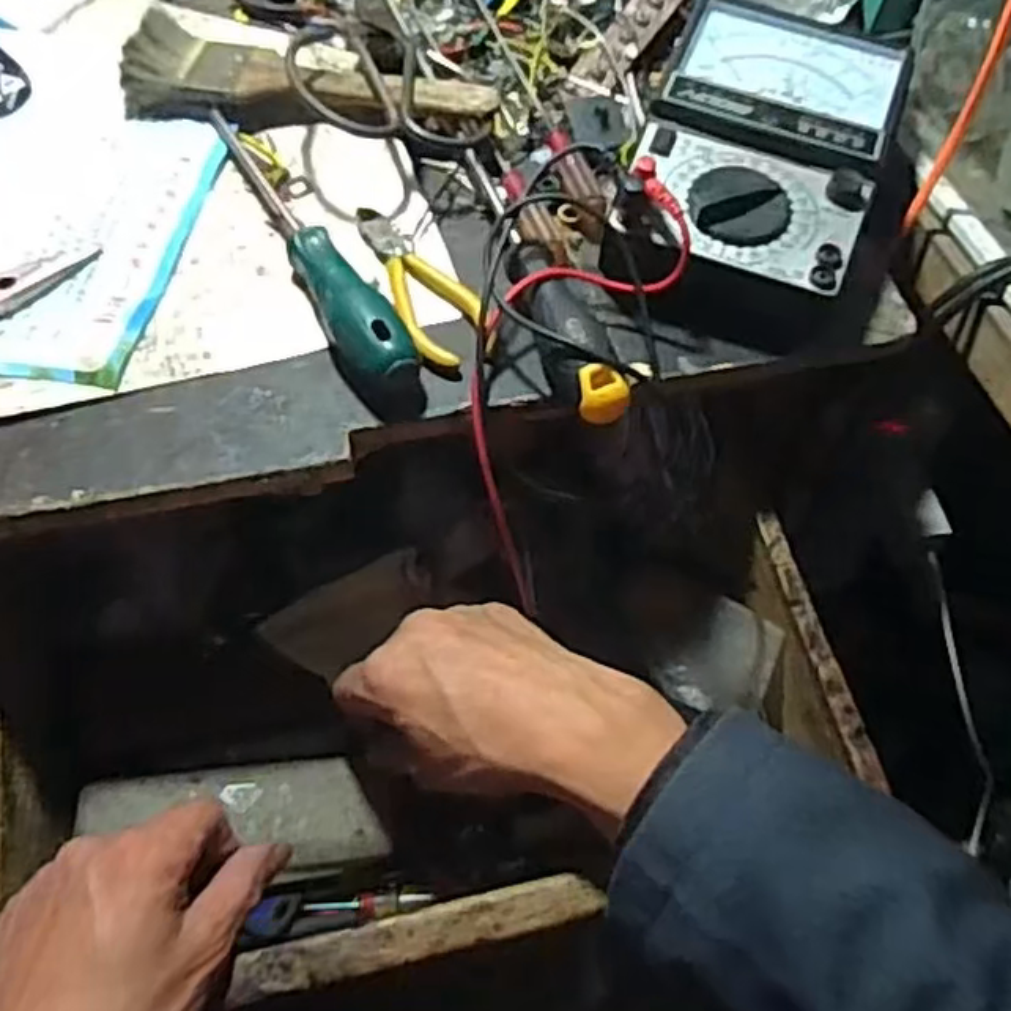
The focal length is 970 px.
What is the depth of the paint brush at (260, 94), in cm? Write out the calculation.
Edge pixels: (121, 60), (500, 98)
True span across the view: about 19.2 cm
Apparent span = sqrt((500 - 121)^2 + (98 - 60)^2) = 381 px
Depth = focal length * true span / apparent span = 970 * 19.2 / 381 = 48.9 cm
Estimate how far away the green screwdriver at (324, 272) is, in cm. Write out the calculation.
Edge pixels: (218, 111), (377, 417)
True span across the view: about 16.0 cm
Apparent span = sqrt((377 - 218)^2 + (417 - 111)^2) = 345 px
Depth = focal length * true span / apparent span = 970 * 16.0 / 345 = 45.0 cm
